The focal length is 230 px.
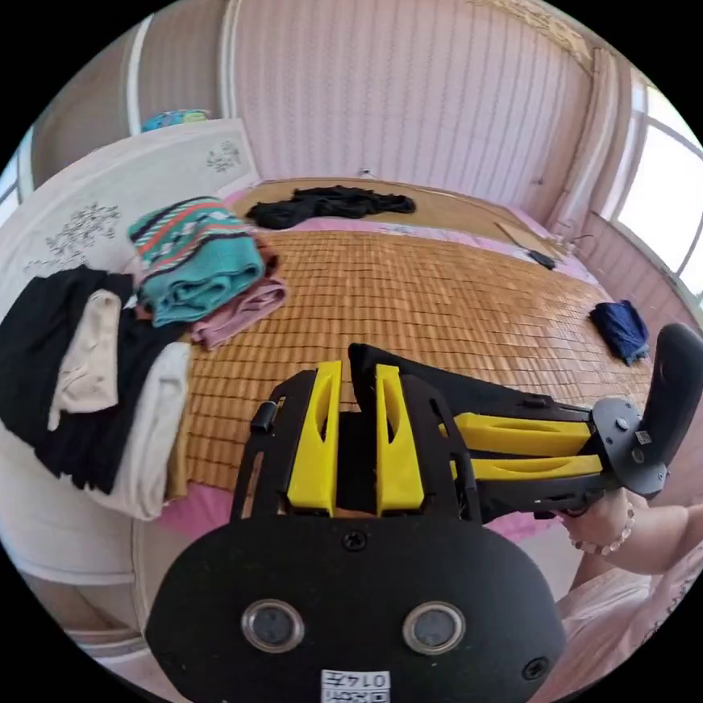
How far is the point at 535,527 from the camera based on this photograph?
0.28 metres

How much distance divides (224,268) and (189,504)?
0.46 meters

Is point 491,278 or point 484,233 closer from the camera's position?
point 491,278

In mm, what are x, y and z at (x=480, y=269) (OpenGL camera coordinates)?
(499, 326, -772)

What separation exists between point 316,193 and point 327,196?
0.08 metres

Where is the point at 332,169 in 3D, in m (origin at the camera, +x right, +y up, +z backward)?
(-0.178, 1.544, -1.577)

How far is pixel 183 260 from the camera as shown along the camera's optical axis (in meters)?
0.42

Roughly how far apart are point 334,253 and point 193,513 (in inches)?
32.81

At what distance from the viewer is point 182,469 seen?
0.32 m

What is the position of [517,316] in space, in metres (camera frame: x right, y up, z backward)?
(0.542, 0.122, -0.621)

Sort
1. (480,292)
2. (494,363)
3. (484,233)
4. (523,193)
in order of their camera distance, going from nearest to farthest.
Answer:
(494,363) < (480,292) < (484,233) < (523,193)

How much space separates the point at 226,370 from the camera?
0.47m

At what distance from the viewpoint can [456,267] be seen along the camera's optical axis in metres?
0.77

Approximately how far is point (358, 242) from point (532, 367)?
0.74 m

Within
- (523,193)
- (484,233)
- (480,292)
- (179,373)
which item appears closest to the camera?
(179,373)

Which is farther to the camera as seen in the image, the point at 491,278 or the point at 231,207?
the point at 231,207

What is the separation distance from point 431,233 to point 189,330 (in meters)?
1.02

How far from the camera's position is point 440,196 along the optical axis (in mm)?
1423

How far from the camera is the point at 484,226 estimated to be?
1097 millimetres

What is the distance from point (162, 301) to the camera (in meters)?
0.35

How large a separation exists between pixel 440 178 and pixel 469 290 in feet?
5.41

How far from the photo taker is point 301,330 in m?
0.54

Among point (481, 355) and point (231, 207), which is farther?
point (231, 207)
